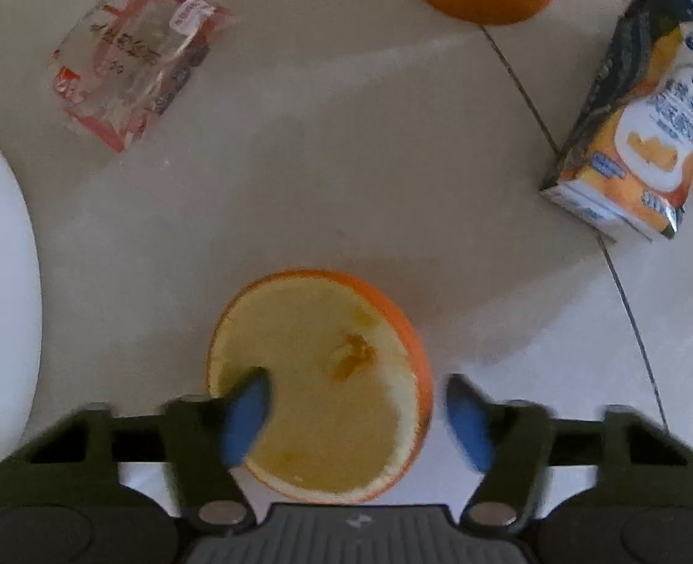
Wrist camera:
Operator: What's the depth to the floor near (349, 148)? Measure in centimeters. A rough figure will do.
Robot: about 17 centimeters
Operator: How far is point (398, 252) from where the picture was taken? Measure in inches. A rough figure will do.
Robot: about 7 inches
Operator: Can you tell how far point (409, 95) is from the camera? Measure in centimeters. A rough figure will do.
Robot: about 17 centimeters
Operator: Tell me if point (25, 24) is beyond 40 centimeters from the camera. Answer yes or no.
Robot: no
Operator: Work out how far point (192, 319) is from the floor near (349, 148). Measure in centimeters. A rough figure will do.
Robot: about 9 centimeters
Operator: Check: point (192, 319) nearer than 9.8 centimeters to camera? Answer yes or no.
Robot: no
